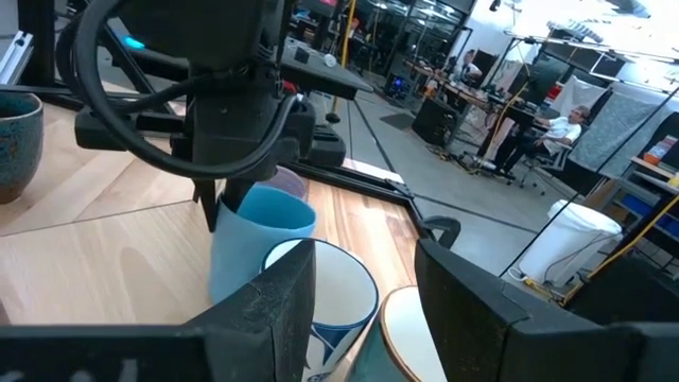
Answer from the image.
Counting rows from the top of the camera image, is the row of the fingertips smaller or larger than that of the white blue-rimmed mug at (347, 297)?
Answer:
The row number is smaller for the fingertips.
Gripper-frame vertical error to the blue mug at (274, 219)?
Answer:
The TCP, moving up or down in the end effector's frame to center on the blue mug at (274, 219), needs to go 0.088 m down.
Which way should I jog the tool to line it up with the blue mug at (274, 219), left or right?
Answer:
Left, that's it.
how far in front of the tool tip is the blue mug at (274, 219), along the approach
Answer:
0.215 m ahead.
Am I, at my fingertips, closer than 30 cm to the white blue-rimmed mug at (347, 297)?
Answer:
yes
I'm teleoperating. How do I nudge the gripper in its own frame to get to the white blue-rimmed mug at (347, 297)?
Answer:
You'd move 0.003 m to the left, 0.099 m down and 0.106 m forward.
